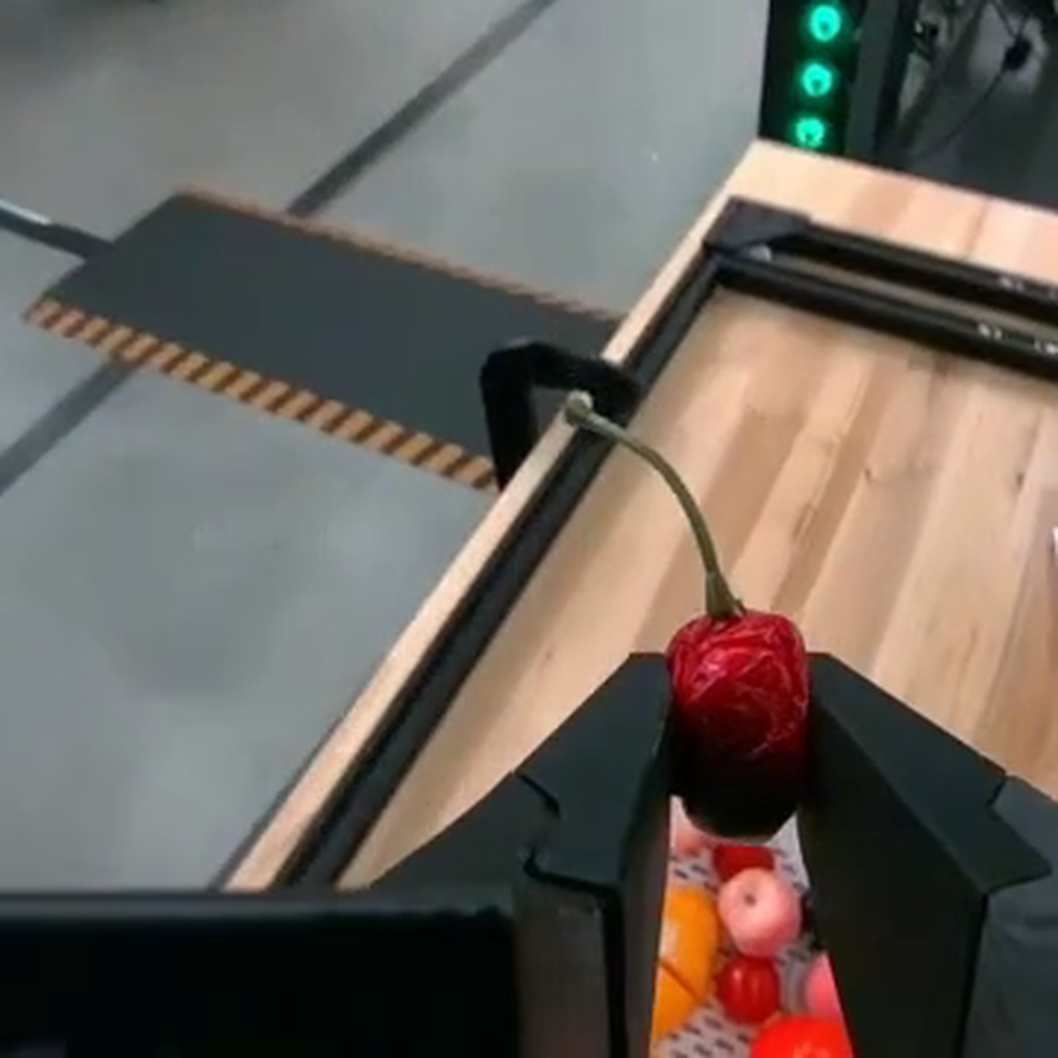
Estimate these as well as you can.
Prompt: How wide must the gripper open to fit around the pink ball at pixel column 759, row 909?
Response: roughly 3.0 centimeters

